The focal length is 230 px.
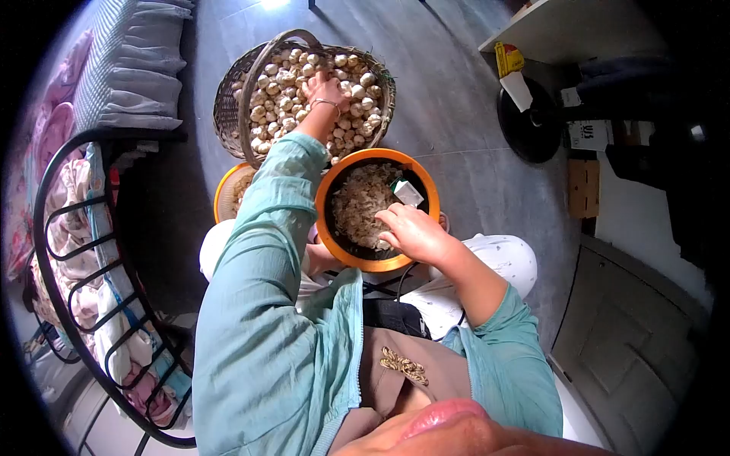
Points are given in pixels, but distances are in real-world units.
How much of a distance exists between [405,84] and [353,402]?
0.787 metres

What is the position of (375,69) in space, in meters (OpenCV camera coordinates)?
(0.030, -0.414, 0.477)

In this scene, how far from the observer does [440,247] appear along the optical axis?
1.088 ft

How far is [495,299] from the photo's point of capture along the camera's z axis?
323 mm

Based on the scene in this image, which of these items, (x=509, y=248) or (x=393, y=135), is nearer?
(x=509, y=248)

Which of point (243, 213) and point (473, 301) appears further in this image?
point (473, 301)

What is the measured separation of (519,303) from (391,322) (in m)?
0.222

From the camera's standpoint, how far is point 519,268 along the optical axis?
352mm

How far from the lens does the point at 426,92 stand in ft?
2.087

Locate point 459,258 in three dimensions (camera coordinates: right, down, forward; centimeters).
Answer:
(14.2, 3.3, 32.6)

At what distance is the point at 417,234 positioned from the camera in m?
0.352

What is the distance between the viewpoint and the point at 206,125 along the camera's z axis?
0.652 meters

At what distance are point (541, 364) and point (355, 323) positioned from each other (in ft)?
0.874

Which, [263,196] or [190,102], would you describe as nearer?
[263,196]

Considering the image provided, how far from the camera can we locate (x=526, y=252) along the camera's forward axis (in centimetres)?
35.4

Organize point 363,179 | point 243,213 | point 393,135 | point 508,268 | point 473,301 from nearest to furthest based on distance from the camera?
point 243,213 → point 473,301 → point 508,268 → point 363,179 → point 393,135

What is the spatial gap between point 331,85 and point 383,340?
52.7 centimetres

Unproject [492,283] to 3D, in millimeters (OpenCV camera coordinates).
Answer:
(199, 75, 320)

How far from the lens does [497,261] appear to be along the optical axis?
372 millimetres

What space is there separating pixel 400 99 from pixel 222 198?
2.095 ft

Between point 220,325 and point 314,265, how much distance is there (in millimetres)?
424

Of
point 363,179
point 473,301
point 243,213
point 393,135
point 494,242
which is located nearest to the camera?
point 243,213

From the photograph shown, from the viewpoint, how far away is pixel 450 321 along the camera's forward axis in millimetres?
410
